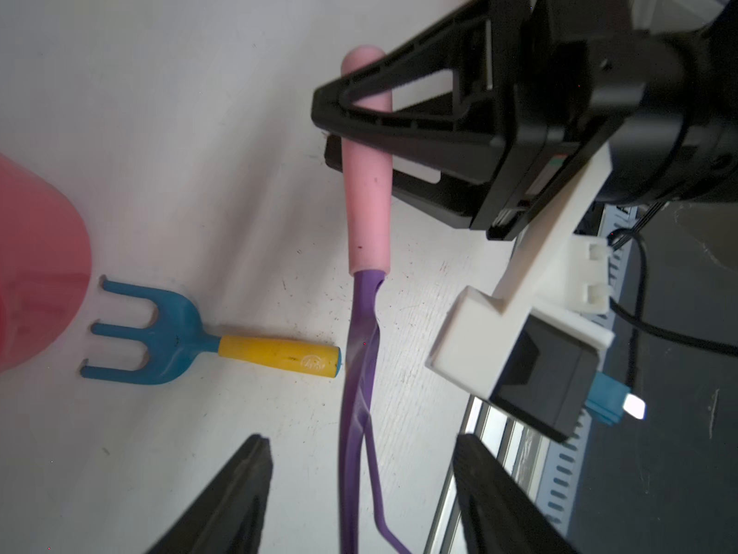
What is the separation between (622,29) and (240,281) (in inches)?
11.09

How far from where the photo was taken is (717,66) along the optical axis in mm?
111

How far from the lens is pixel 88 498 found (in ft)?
0.811

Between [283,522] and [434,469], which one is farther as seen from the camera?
[434,469]

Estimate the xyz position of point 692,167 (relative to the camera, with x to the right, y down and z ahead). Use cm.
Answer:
(12.1, -3.8, 11.7)

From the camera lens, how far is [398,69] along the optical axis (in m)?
0.128

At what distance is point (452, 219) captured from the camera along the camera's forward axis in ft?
0.514

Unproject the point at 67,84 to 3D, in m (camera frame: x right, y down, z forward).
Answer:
(-0.275, -0.165, 0.275)

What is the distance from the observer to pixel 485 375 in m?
0.099

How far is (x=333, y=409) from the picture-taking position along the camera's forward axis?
0.943 ft

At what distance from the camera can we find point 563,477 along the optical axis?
0.319m

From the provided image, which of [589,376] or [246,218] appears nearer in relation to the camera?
[589,376]

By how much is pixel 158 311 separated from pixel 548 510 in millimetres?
407

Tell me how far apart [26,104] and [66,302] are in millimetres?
181

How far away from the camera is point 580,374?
0.323ft

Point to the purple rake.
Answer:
(365, 345)

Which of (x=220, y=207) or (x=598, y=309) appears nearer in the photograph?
(x=598, y=309)

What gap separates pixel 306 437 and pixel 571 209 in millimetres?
265
